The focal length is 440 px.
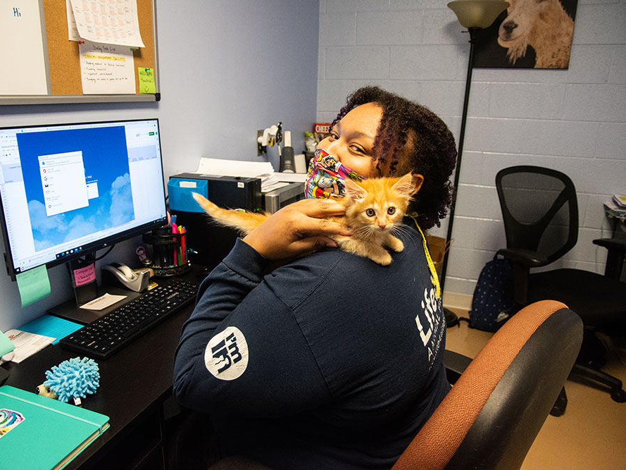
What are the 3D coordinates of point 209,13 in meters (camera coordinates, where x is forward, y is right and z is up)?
(2.01, -0.47, 1.01)

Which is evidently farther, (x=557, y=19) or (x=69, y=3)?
(x=557, y=19)

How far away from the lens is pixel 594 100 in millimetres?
2736

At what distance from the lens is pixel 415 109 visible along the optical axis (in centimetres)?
100

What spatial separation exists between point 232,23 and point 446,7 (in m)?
1.47

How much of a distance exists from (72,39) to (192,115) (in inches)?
26.2

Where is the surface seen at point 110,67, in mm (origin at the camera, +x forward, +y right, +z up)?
(1502, -696, 574)

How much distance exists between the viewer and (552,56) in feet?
8.92

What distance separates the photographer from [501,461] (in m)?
0.61

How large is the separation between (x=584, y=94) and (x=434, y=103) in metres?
0.89

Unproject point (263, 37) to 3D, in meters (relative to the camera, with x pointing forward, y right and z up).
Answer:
(2.49, -0.28, 1.11)

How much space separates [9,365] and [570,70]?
314 centimetres

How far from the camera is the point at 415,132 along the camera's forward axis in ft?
3.24

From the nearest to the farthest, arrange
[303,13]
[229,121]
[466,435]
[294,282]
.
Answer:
[466,435] → [294,282] → [229,121] → [303,13]

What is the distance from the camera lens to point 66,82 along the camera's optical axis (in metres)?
1.36

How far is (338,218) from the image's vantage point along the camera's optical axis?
919mm

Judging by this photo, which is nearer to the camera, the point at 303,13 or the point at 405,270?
the point at 405,270

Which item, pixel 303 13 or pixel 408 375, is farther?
pixel 303 13

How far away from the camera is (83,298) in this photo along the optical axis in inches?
54.9

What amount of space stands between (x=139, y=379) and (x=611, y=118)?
9.81ft

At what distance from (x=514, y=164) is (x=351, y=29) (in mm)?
1447

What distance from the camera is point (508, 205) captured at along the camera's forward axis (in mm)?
2623

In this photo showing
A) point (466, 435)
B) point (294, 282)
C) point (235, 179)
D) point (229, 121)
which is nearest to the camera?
point (466, 435)
